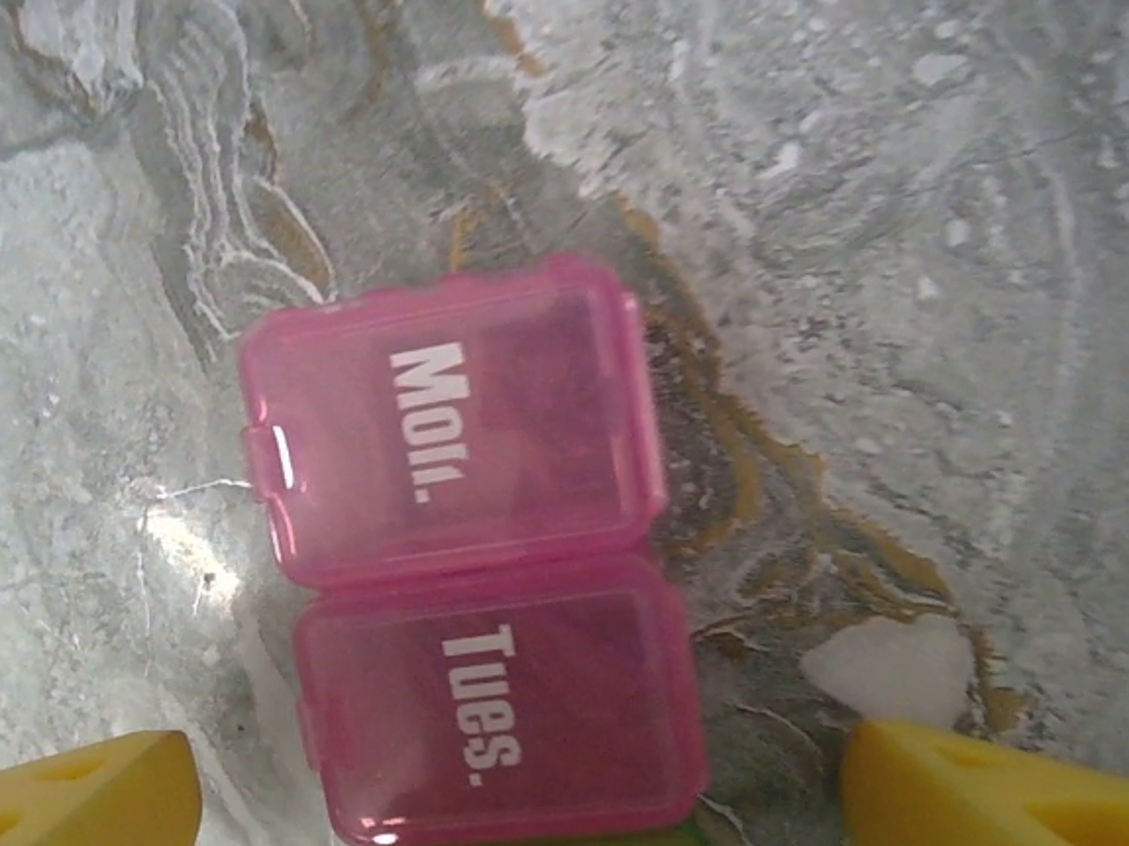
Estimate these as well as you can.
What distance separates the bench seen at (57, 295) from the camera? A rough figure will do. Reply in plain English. About 0.10 m.
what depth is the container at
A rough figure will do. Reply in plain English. 0.08 m.
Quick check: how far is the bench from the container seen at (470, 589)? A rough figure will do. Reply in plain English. It's about 0.07 m.
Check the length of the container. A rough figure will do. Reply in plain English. Looks like 0.04 m.
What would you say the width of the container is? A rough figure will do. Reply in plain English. About 0.03 m across.
